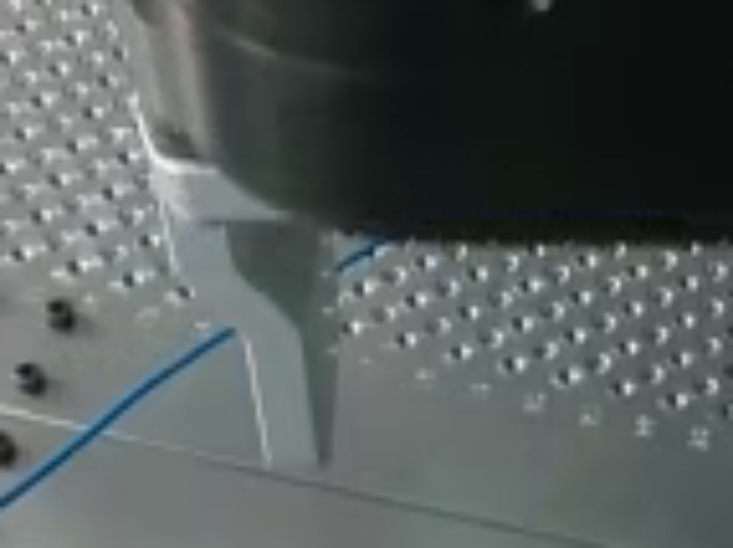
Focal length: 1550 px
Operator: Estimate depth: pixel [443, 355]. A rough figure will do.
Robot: 55 cm
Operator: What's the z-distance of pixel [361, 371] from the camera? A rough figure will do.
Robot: 54 cm
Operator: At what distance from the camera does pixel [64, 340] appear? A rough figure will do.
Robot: 54 cm
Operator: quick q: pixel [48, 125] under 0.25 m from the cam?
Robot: no
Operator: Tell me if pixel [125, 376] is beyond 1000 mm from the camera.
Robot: no
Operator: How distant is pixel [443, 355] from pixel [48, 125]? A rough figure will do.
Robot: 18 cm
